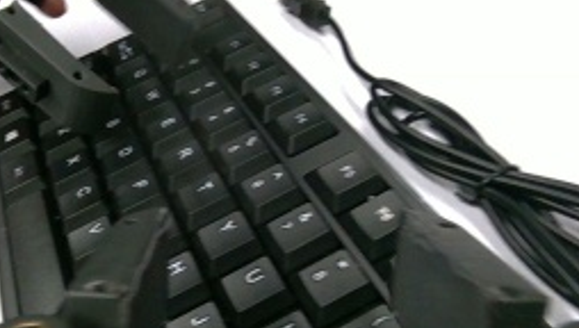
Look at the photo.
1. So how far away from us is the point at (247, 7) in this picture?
Roughly 26.9 centimetres.
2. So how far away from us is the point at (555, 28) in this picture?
Roughly 22.3 centimetres.
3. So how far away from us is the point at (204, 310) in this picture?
Roughly 12.9 centimetres.
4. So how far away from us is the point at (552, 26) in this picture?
Roughly 22.4 centimetres.
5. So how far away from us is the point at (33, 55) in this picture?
Roughly 15.5 centimetres.
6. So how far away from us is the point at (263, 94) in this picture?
Roughly 18.4 centimetres.
